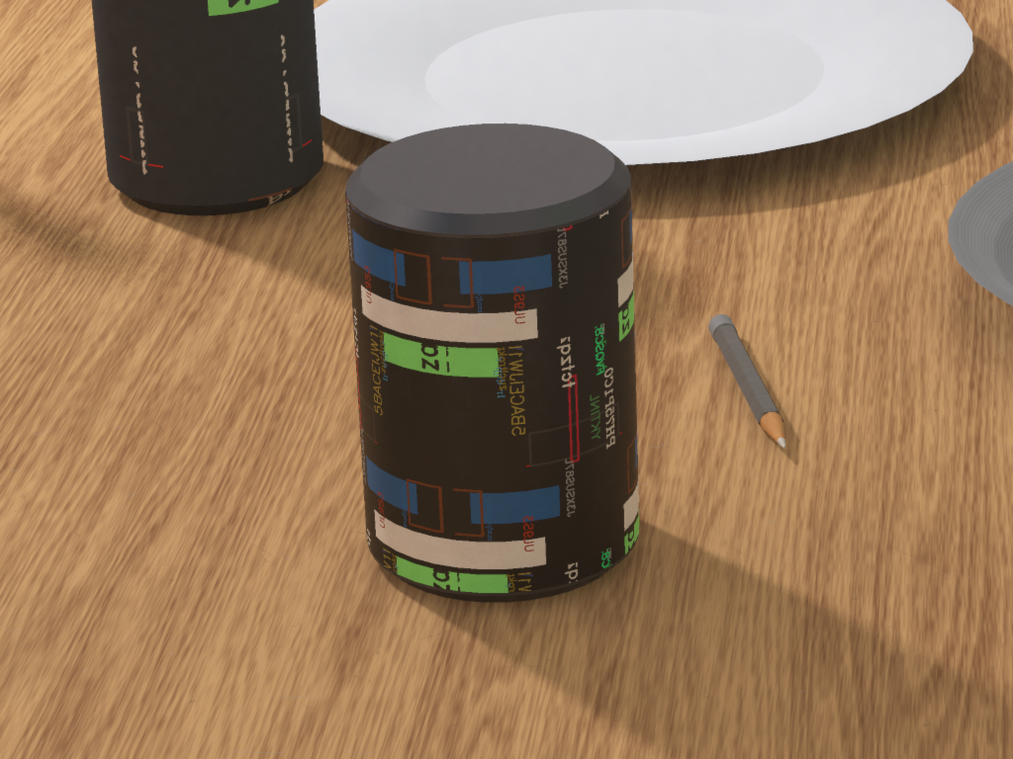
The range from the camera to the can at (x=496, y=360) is 86.2 centimetres.
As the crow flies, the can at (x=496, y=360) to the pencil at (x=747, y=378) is 15.9 centimetres.
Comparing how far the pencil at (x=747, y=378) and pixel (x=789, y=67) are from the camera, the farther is pixel (x=789, y=67).
